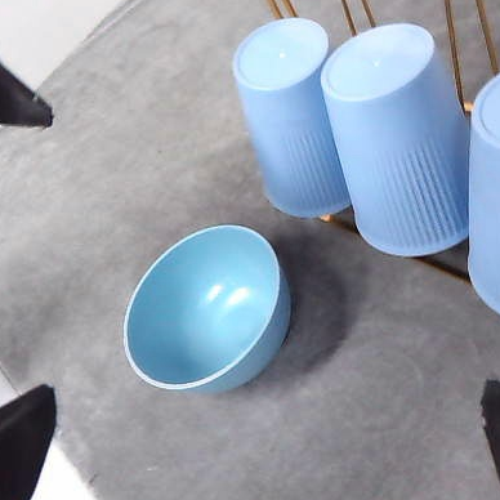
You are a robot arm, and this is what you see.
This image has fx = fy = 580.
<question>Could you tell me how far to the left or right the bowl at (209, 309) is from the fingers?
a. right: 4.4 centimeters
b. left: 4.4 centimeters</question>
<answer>b. left: 4.4 centimeters</answer>
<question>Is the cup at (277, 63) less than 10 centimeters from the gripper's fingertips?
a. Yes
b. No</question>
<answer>b. No</answer>
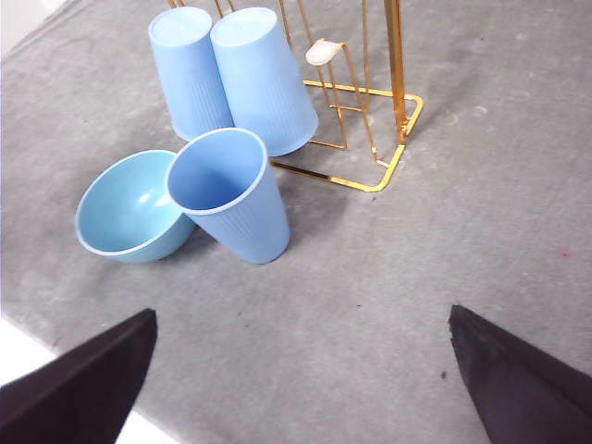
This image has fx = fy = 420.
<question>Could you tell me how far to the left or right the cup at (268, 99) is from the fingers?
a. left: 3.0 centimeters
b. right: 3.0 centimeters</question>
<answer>a. left: 3.0 centimeters</answer>
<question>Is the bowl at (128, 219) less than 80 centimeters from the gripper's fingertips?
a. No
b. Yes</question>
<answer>b. Yes</answer>
